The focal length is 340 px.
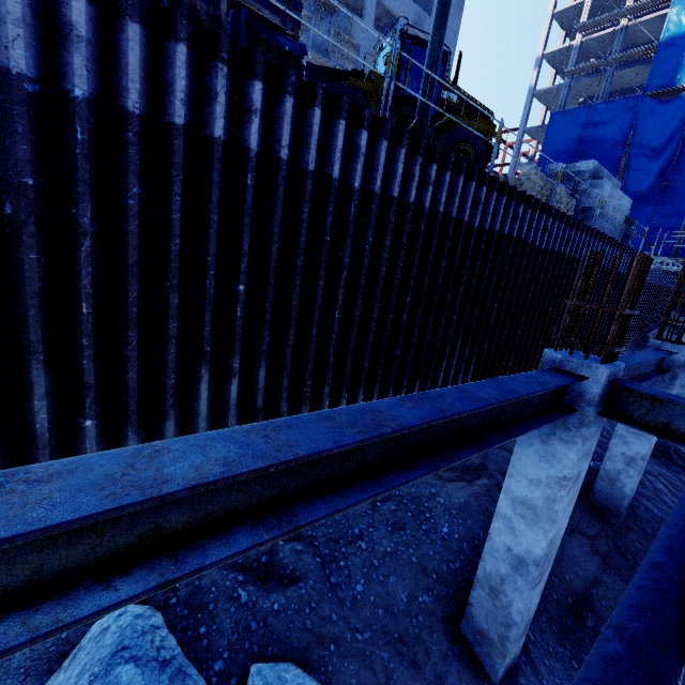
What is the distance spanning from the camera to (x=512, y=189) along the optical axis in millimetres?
9336

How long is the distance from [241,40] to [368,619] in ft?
28.2

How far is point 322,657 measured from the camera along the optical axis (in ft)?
12.6

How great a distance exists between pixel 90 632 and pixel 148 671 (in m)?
0.85

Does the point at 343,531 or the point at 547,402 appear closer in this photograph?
the point at 547,402

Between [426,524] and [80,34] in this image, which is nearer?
[80,34]

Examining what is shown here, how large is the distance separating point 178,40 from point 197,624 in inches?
265

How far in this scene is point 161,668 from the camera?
279 cm

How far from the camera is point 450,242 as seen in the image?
27.9 feet

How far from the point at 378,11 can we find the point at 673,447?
136ft

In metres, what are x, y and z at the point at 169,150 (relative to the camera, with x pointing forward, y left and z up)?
(4.43, 2.24, 2.48)

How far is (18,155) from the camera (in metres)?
3.62

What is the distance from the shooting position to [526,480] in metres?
4.00

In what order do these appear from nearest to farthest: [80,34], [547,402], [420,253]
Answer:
[547,402], [80,34], [420,253]

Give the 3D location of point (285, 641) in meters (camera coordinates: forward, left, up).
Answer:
(3.83, 0.64, -3.34)

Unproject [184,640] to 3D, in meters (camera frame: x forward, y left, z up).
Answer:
(3.55, 1.64, -3.09)

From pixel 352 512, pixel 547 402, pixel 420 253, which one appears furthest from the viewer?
pixel 420 253

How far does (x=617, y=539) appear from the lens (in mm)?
7191

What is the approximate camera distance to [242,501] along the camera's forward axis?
4.75 ft

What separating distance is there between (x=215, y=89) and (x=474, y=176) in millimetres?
6039

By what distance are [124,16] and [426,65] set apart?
611 cm

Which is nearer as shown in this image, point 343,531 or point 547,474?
point 547,474

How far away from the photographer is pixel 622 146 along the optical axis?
107ft
